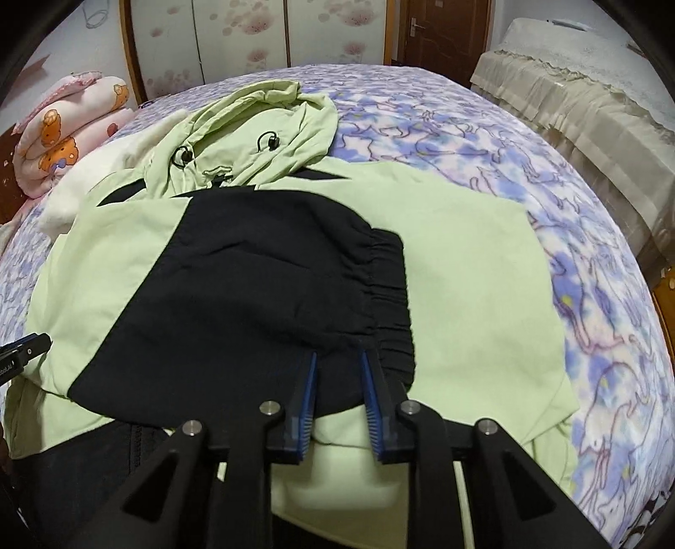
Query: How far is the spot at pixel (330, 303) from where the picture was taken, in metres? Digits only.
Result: 0.148
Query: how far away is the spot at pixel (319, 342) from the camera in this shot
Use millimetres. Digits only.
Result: 134
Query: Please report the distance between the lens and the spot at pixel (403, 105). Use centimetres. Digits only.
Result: 40.7
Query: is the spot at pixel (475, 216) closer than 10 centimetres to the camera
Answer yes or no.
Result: No
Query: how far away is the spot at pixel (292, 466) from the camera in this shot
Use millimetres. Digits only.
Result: 103
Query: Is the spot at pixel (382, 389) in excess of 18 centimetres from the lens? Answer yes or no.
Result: No
